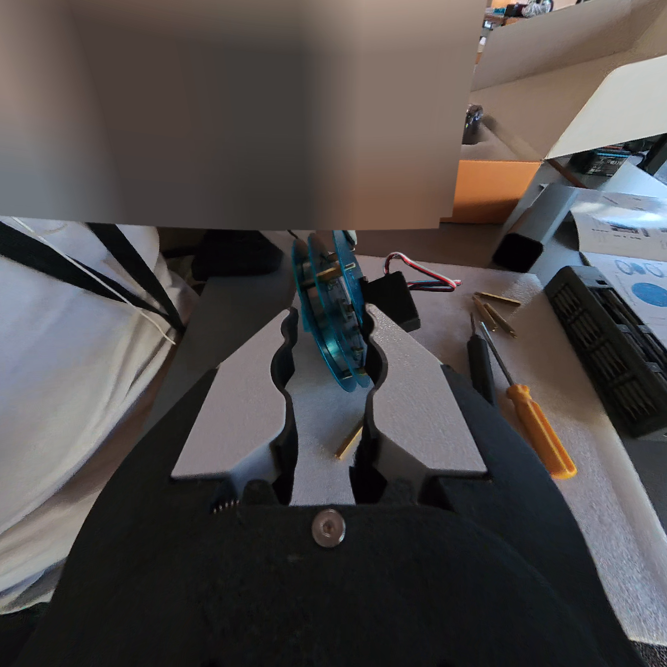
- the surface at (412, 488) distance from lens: 64 millimeters
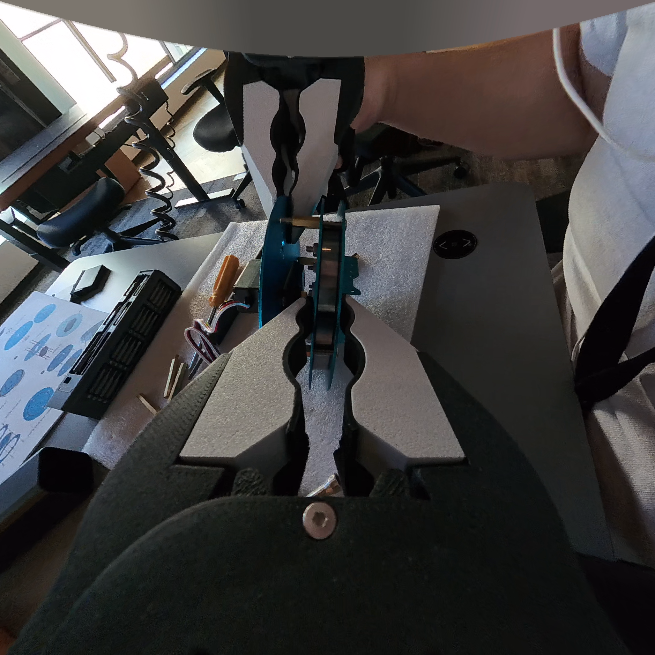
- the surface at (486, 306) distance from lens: 207 millimeters
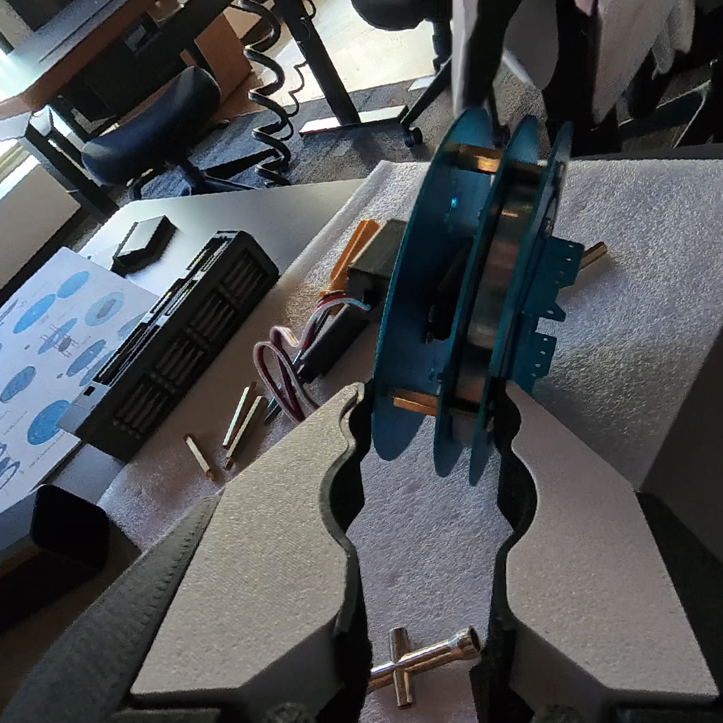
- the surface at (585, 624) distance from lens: 62 millimeters
